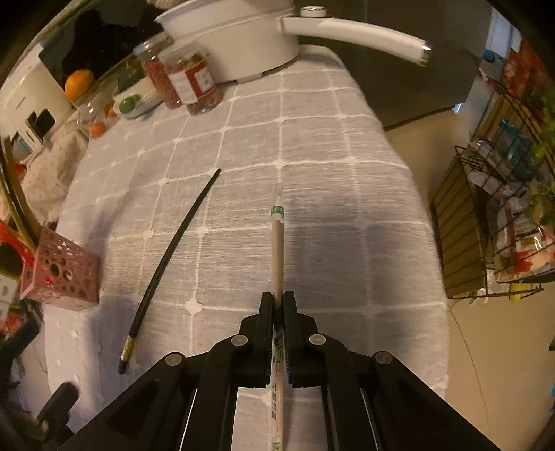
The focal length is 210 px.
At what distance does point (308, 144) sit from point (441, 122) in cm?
83.8

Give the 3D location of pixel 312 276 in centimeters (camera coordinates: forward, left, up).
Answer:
(16.0, -2.5, -2.4)

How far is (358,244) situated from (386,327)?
69 millimetres

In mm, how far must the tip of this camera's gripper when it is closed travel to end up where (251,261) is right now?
55

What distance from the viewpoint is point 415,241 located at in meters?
0.153

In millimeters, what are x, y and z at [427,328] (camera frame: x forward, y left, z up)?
(127, -115, -65)

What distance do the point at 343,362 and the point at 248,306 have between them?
108 mm

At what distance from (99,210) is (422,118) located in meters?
1.011

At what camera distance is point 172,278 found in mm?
179

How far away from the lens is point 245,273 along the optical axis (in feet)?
0.558

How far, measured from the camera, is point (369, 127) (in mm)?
199

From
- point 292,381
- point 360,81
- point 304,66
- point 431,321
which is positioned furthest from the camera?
point 360,81

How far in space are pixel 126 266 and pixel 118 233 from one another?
0.172ft

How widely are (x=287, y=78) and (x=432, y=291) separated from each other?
33.7cm

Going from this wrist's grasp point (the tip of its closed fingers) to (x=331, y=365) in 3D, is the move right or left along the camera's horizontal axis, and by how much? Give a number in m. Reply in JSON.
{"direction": "right", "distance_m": 0.017}

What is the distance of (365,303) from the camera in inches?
5.71

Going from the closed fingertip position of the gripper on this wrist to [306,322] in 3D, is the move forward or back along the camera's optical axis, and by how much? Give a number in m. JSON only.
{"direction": "back", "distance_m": 0.036}

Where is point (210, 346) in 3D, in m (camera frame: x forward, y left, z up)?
(0.153, 0.055, -0.083)

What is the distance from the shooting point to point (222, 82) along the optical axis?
0.925ft

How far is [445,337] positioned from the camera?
0.396 ft

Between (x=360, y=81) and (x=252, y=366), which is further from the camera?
(x=360, y=81)

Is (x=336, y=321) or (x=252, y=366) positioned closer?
(x=252, y=366)

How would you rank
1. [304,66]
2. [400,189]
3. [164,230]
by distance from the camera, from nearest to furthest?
[400,189] → [164,230] → [304,66]

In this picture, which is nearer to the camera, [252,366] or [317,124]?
[252,366]

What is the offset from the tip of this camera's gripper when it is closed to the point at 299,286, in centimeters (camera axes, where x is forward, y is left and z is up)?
(3.0, -1.4, 0.5)

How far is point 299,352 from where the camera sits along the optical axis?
0.240 ft

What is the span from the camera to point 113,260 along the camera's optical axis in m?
0.199
